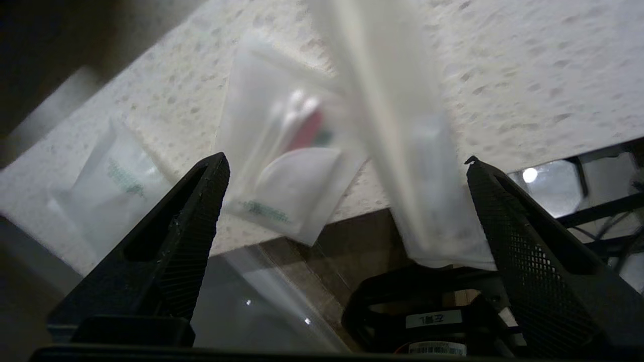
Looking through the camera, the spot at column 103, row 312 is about 6.7cm away.
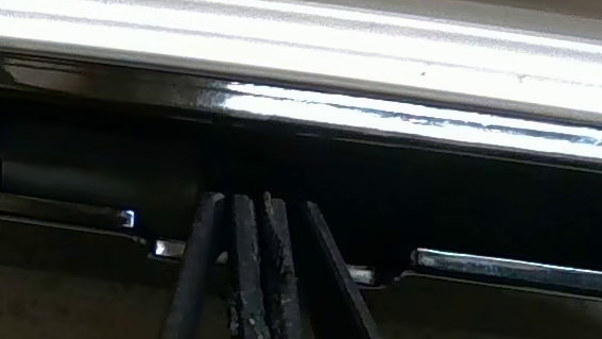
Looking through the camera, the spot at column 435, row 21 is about 11.8cm away.
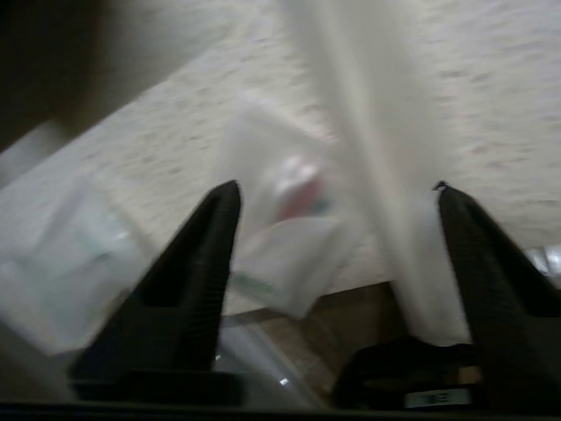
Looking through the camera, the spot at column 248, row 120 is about 14.6cm away.
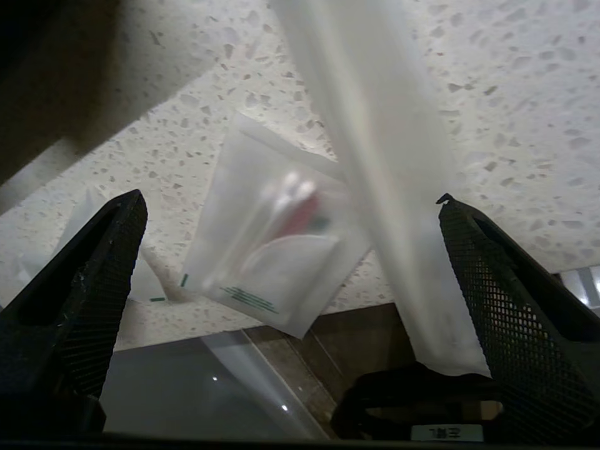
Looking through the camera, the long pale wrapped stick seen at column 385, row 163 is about 14.3cm away.
